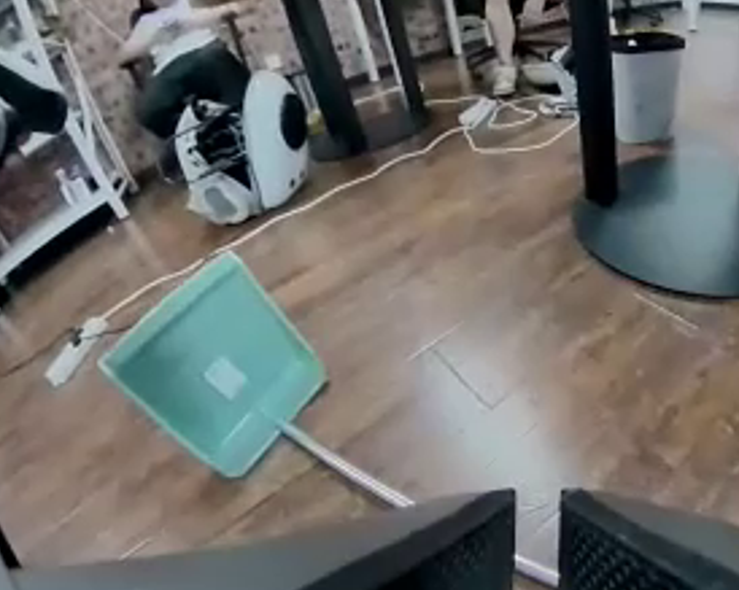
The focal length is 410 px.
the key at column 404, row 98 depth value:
Not in the image.
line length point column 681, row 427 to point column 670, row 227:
16.8 inches.
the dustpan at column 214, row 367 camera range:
23.6 inches.
